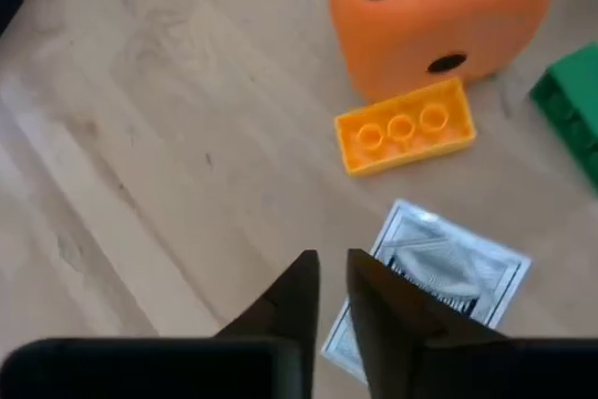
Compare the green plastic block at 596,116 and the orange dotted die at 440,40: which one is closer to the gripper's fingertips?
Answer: the orange dotted die
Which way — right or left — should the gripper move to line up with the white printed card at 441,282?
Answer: right
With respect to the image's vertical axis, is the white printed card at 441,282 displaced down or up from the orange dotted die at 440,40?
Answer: down
